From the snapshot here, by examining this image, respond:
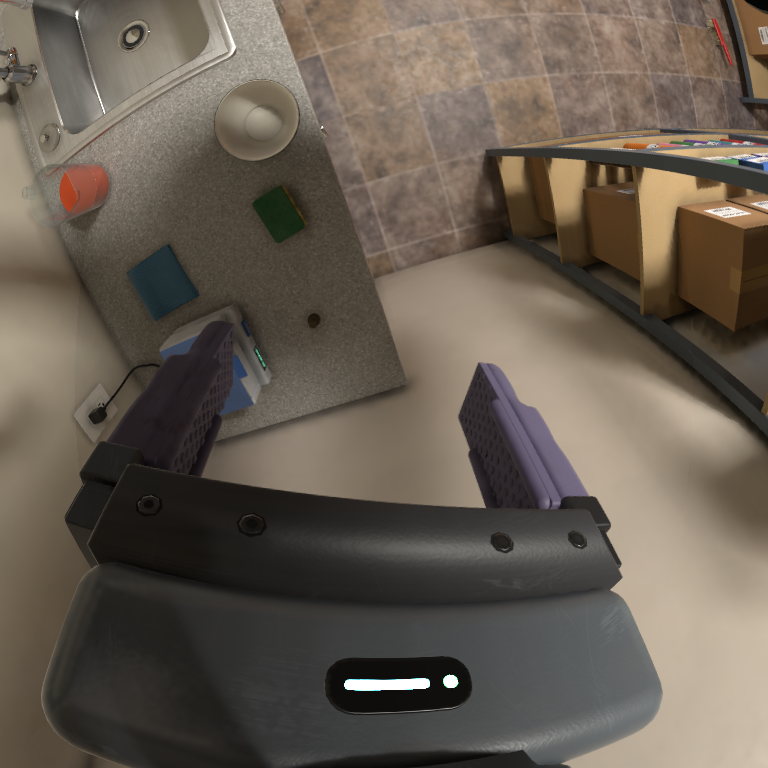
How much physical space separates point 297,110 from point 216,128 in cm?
14.3

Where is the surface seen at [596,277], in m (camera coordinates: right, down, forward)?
(0.670, -0.336, 1.087)

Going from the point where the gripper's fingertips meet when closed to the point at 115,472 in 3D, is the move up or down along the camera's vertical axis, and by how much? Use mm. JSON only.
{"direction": "down", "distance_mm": 22}

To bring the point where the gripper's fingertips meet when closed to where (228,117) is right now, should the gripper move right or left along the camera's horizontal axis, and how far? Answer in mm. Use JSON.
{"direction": "left", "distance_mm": 261}

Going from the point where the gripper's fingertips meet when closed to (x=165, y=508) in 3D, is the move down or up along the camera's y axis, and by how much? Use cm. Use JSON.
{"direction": "down", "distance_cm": 2.4}

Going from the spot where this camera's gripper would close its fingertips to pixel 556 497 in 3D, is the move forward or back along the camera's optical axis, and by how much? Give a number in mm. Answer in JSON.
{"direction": "back", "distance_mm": 60}

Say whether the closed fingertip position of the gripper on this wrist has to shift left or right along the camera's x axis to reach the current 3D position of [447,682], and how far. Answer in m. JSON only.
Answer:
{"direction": "right", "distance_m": 0.020}

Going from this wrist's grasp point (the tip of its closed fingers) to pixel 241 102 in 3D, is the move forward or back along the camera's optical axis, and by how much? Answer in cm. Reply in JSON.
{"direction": "forward", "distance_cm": 38.4}

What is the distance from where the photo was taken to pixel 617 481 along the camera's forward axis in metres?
0.521

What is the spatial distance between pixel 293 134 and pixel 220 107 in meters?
0.141

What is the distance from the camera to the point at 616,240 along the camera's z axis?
0.929 metres

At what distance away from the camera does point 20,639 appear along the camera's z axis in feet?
1.033

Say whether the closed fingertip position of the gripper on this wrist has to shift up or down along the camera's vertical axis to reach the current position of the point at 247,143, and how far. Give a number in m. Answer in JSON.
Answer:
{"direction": "up", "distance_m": 0.427}

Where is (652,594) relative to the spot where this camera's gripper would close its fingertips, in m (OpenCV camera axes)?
(0.348, 0.268, 0.209)

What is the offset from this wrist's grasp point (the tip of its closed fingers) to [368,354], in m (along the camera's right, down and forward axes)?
(-0.022, -0.060, 0.704)

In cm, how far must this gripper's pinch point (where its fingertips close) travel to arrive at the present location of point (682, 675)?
49.4

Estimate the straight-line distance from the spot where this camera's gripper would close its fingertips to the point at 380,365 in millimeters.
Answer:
722

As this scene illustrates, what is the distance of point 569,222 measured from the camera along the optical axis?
1060 mm

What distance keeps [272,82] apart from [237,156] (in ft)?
0.466

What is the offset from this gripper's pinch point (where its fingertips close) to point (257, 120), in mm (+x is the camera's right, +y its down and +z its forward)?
(-216, -471, 422)
